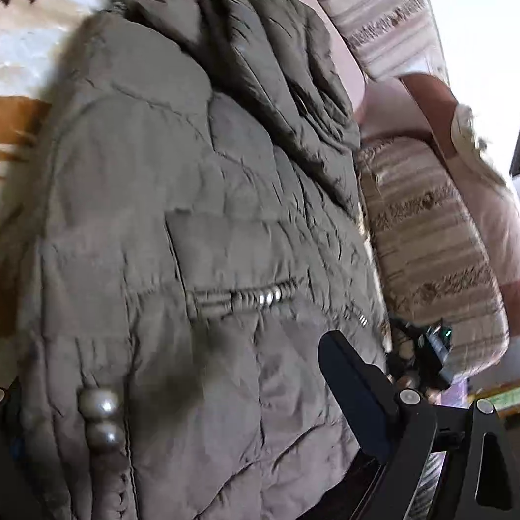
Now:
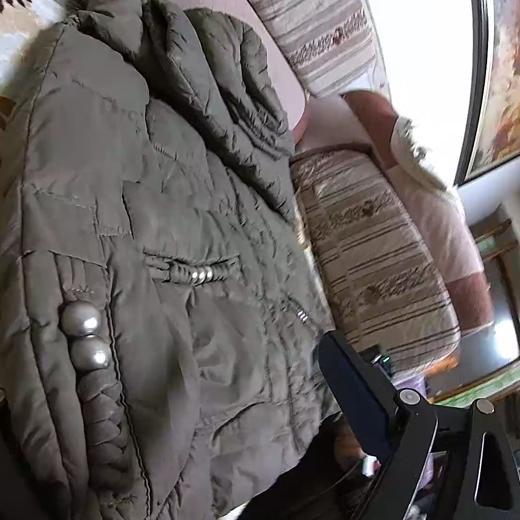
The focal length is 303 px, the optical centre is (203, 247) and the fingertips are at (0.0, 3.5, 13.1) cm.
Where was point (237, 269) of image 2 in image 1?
[306, 284]
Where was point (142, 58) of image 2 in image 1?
[201, 48]
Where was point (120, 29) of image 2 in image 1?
[173, 16]
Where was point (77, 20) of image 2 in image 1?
[124, 7]
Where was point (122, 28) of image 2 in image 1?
[176, 15]
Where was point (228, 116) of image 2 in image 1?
[296, 110]
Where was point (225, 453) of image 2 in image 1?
[281, 480]
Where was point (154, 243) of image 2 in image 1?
[208, 279]
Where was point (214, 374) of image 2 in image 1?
[280, 404]
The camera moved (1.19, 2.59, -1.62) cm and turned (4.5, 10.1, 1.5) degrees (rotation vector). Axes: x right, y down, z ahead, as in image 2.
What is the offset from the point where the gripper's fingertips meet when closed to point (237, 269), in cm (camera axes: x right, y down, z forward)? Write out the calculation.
Same point in image 1: (306, 284)
Lens distortion: small
Corrected for the turn = (306, 284) rotated by (-4.5, -10.1, -1.5) degrees = (251, 304)
Shift in y = 304 - 269 = 35 px
Pixels from centre = 304 - 247 = 57 px
Depth = (focal length * move down - pixels from centre * move ahead) / shift = (303 * 2.59 - 57 * (-1.62)) / 35 = (784.77 - (-92.34)) / 35 = 877.11 / 35 = 25.1 cm
Right of the camera = (x - centre x) * depth / focal length = (237 - 203) * 25.1 / 303 = 2.8 cm
Down from the camera = (y - centre y) * depth / focal length = (269 - 247) * 25.1 / 303 = 1.8 cm
From the fingertips = (right, down, depth) - fingertips = (2.8, 1.8, 25.1) - (0.0, 3.5, 13.1) = (2.8, -1.7, 12.0) cm
Is that point where the fingertips would close? no
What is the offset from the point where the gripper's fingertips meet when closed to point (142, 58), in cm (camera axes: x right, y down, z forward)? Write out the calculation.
Same point in image 1: (201, 48)
Lens distortion: too large to triangulate
Depth ~ 22.1 cm
Right of the camera ~ -5.3 cm
Down from the camera ~ -16.4 cm
From the fingertips = (right, down, depth) - fingertips = (-5.3, -16.4, 22.1) - (0.0, 3.5, 13.1) = (-5.3, -19.9, 9.0) cm
Is that point where the fingertips would close? no
